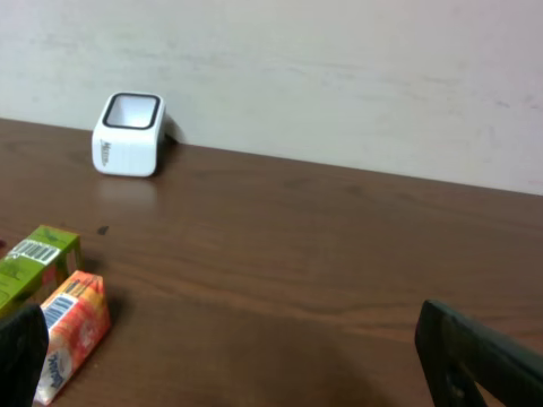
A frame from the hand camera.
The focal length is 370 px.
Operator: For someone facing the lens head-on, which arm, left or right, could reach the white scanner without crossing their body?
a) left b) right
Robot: b
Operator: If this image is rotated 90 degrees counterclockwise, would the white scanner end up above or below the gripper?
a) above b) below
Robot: b
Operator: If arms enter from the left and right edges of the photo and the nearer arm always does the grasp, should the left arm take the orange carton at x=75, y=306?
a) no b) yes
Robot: b
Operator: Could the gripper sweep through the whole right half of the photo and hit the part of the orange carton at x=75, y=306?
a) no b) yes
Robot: a
